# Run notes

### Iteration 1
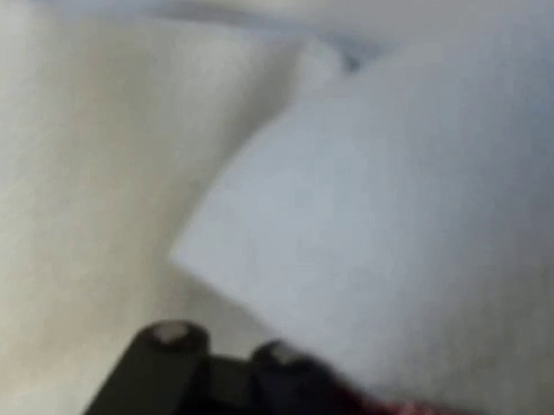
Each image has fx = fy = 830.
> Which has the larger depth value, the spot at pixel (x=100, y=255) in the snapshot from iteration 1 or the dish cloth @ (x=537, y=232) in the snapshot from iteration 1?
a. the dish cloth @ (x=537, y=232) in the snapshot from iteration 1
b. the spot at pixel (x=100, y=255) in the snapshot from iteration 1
b. the spot at pixel (x=100, y=255) in the snapshot from iteration 1

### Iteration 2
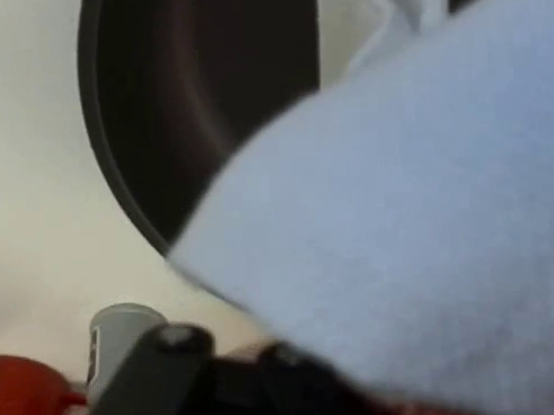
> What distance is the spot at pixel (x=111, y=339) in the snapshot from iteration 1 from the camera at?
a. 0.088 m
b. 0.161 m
b. 0.161 m
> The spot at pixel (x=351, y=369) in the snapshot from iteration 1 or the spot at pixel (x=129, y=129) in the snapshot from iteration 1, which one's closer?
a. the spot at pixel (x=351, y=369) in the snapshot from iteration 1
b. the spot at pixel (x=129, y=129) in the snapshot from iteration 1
a. the spot at pixel (x=351, y=369) in the snapshot from iteration 1

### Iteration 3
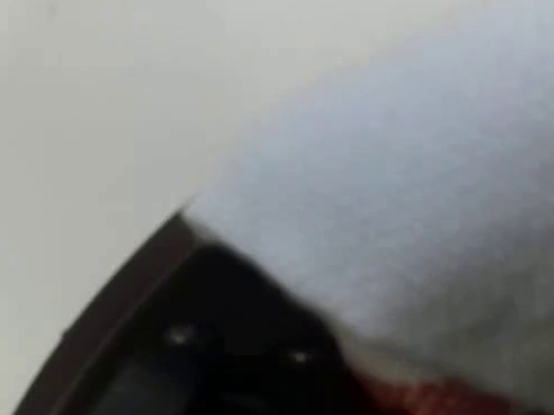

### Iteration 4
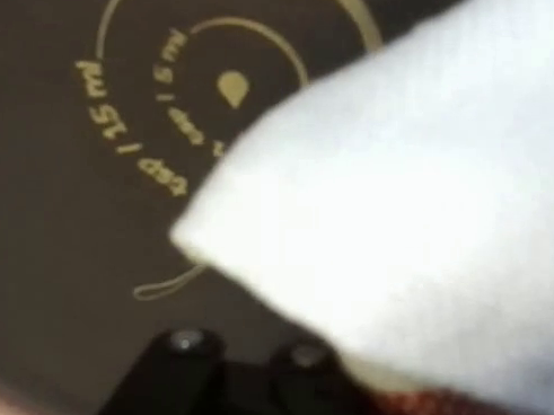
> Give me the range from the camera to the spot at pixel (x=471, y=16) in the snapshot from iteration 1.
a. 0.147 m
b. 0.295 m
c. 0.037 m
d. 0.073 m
a. 0.147 m
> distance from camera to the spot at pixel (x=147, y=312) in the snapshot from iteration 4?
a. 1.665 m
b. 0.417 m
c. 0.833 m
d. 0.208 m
d. 0.208 m
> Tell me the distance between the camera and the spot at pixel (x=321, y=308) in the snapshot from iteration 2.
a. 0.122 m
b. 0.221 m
a. 0.122 m
